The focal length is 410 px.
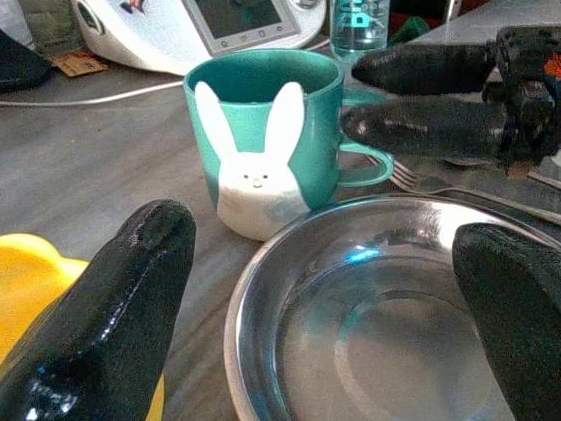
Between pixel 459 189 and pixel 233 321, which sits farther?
pixel 459 189

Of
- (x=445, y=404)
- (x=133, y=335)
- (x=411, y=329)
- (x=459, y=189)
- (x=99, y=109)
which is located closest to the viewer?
(x=133, y=335)

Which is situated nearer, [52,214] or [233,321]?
[233,321]

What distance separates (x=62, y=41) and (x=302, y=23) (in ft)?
1.006

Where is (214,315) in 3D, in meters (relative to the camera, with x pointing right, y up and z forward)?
(-0.032, -0.051, 0.198)

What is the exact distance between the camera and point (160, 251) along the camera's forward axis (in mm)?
78

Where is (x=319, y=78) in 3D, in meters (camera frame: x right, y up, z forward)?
(0.022, 0.073, 0.223)

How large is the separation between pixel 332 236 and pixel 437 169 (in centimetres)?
12.1

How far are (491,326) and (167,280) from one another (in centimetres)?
6.8

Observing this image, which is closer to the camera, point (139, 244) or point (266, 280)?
point (139, 244)

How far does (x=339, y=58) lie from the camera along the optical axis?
47.7cm

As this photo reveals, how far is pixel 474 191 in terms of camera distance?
26.1 centimetres

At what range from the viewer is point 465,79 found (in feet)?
0.735

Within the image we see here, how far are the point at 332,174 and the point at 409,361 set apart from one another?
3.82 inches

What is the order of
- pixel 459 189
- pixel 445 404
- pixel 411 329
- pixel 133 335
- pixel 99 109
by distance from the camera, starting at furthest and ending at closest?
1. pixel 99 109
2. pixel 459 189
3. pixel 411 329
4. pixel 445 404
5. pixel 133 335

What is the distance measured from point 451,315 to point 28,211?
10.57 inches

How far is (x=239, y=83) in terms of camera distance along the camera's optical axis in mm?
234

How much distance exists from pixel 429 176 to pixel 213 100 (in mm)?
166

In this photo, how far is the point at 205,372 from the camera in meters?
0.175

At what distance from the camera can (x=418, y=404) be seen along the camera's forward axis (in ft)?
0.527

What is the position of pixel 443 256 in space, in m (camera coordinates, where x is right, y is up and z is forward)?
(0.086, -0.024, 0.210)

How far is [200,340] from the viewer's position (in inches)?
7.37

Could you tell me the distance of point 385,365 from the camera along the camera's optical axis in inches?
6.84
